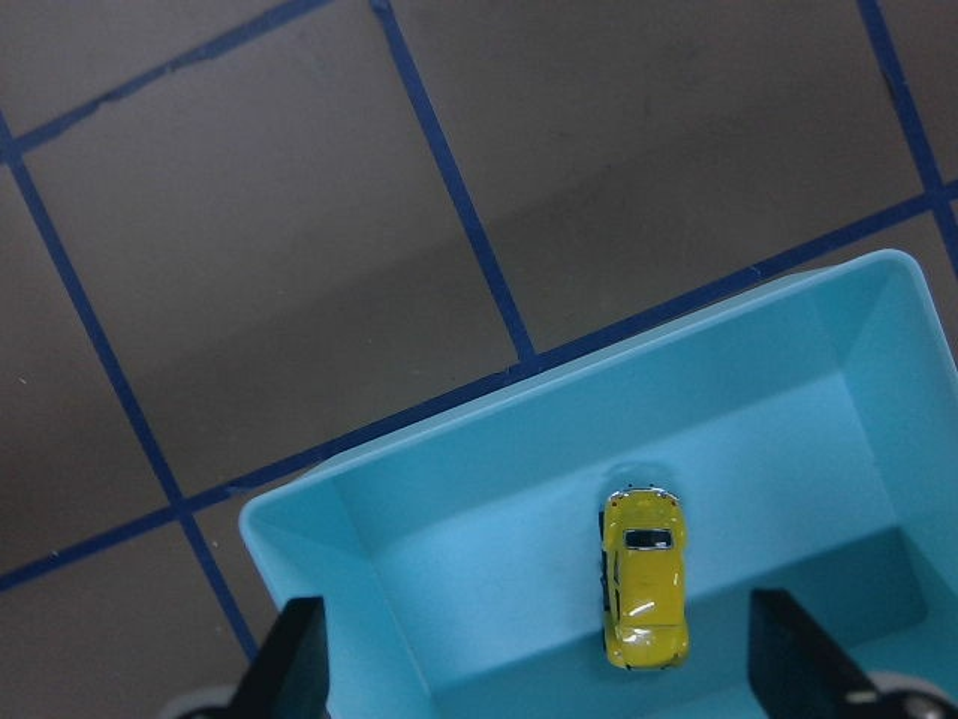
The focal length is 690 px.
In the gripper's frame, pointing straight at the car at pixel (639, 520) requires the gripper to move down.
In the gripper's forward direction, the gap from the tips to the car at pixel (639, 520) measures 0.215m.
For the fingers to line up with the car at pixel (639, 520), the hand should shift 0.073m right.
